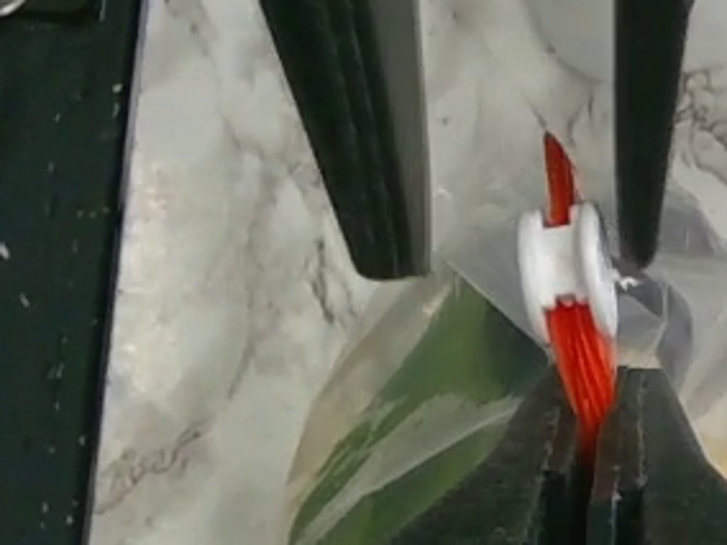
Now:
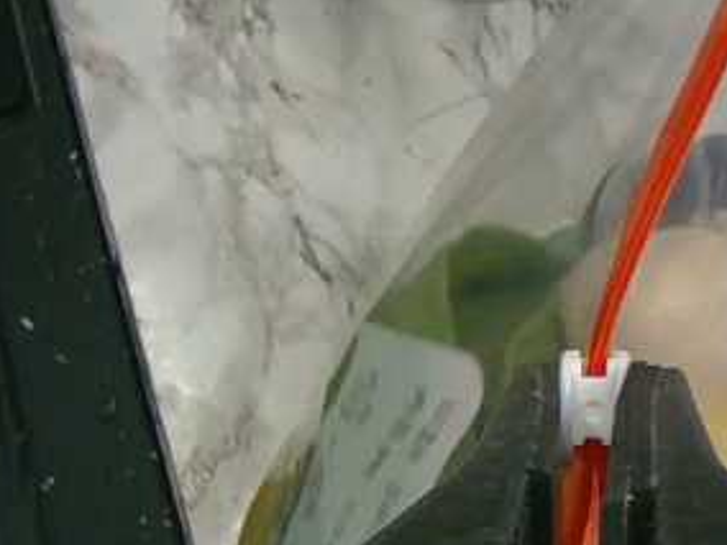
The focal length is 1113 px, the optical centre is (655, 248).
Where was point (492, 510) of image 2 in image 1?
on the gripper
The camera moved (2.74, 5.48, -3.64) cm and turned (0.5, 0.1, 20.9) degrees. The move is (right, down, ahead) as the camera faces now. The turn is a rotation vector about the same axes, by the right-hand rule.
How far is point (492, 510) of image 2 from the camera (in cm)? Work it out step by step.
Same point in image 1: it moves with the camera, so can't triangulate
Estimated depth ≈ 9.2 cm
